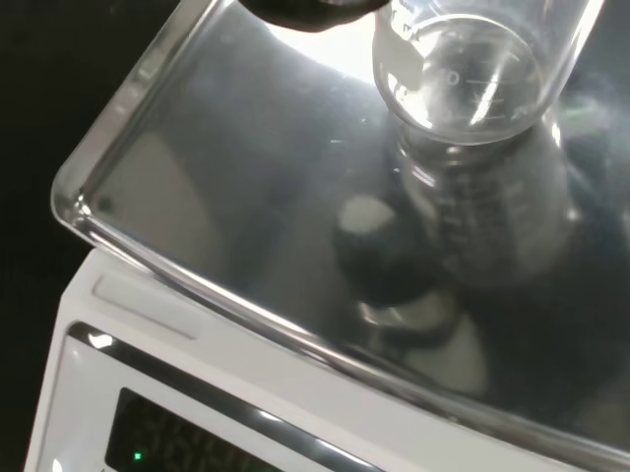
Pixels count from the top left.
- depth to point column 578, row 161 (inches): 6.2
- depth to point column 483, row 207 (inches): 6.2
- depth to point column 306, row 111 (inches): 7.3
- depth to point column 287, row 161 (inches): 7.0
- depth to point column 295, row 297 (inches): 6.2
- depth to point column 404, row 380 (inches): 5.7
